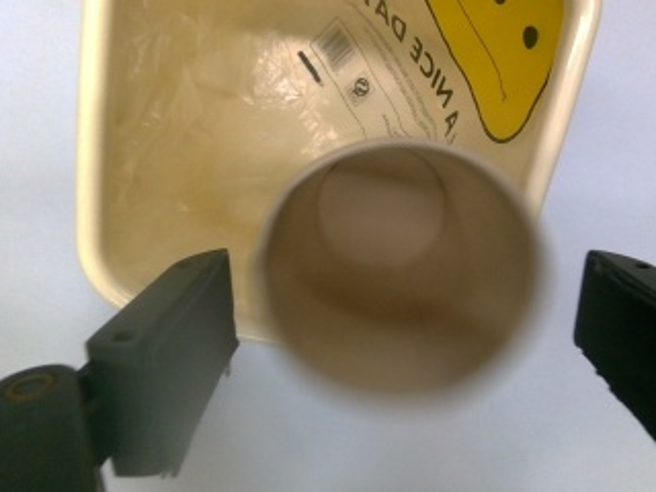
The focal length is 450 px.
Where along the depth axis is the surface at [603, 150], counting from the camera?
Somewhere near 28.5 cm.
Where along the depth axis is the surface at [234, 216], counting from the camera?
Somewhere near 27.7 cm.
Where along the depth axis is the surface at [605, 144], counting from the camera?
Somewhere near 28.4 cm.
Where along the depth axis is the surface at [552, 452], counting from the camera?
Somewhere near 34.3 cm.
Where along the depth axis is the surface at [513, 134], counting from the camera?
Somewhere near 16.7 cm.
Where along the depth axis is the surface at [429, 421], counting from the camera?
Somewhere near 33.9 cm.
